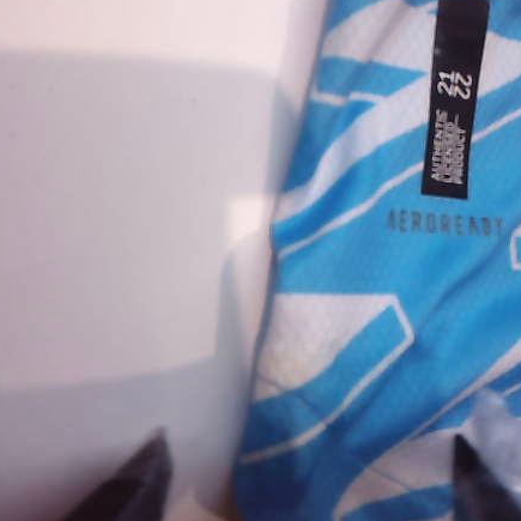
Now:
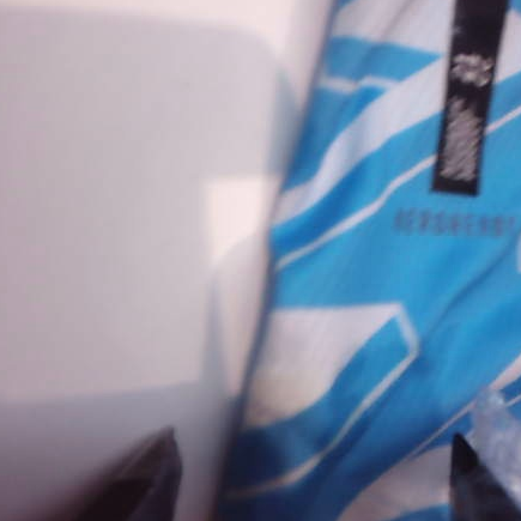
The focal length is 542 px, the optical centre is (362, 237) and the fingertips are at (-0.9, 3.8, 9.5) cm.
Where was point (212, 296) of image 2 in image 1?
[224, 278]
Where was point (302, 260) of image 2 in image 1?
[301, 251]
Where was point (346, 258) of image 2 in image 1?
[342, 250]
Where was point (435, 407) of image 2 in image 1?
[434, 391]
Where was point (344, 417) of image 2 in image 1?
[345, 392]
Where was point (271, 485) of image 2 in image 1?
[280, 449]
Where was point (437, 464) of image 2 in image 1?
[439, 447]
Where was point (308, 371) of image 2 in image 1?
[310, 349]
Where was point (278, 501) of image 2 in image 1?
[286, 465]
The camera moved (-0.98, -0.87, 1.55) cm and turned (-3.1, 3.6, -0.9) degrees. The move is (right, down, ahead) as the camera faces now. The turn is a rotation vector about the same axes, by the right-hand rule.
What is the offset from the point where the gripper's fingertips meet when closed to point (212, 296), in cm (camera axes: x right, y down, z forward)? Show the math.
Same point in image 1: (224, 278)
Lens distortion: small
Corrected for the turn = (224, 278) rotated by (3.1, -3.6, 0.9) degrees = (187, 247)
Disparity in y = 247 − 296 = -49 px
Pixels from centre = 247 − 237 = 10 px
Depth = (focal length × move down − pixels from centre × move ahead) / disparity = (542 × (-0.87) − 10 × 1.55) / (-49) = (-471.54 − 15.5) / (-49) = -487.04 / (-49) = 9.9 cm
Right of the camera = (x − centre x) × depth / focal length = (212 − 362) × 9.9 / 542 = -2.7 cm
Down from the camera = (y − centre y) × depth / focal length = (296 − 237) × 9.9 / 542 = 1.1 cm
From the fingertips = (right, down, depth) − fingertips = (-2.7, 1.1, 9.9) − (-0.9, 3.8, 9.5) = (-1.8, -2.7, 0.4) cm
Is that point where the fingertips would close? no
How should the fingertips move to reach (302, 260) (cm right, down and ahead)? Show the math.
Same point in image 1: (301, 251)
Lens distortion: small
Corrected for the turn = (301, 251) rotated by (3.1, -3.6, 0.9) degrees = (266, 220)
Disparity in y = 220 − 260 = -40 px
Pixels from centre = 220 − 237 = -17 px
Depth = (focal length × move down − pixels from centre × move ahead) / disparity = (542 × (-0.87) − (-17) × 1.55) / (-40) = (-471.54 − (-26.35)) / (-40) = -445.19 / (-40) = 11.1 cm
Right of the camera = (x − centre x) × depth / focal length = (302 − 362) × 11.1 / 542 = -1.2 cm
Down from the camera = (y − centre y) × depth / focal length = (260 − 237) × 11.1 / 542 = 0.5 cm
From the fingertips = (right, down, depth) − fingertips = (-1.2, 0.5, 11.1) − (-0.9, 3.8, 9.5) = (-0.3, -3.3, 1.6) cm
Is that point where the fingertips would close? no
